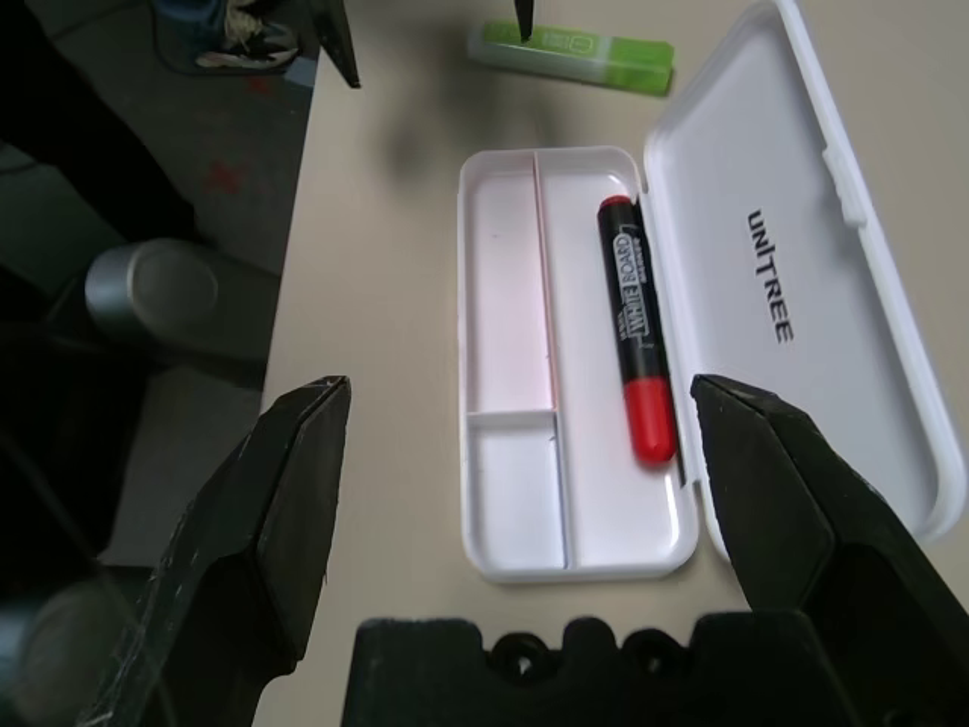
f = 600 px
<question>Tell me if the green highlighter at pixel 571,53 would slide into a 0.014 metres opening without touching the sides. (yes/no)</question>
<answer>No</answer>
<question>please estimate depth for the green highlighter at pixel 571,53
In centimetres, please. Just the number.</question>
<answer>31.9</answer>
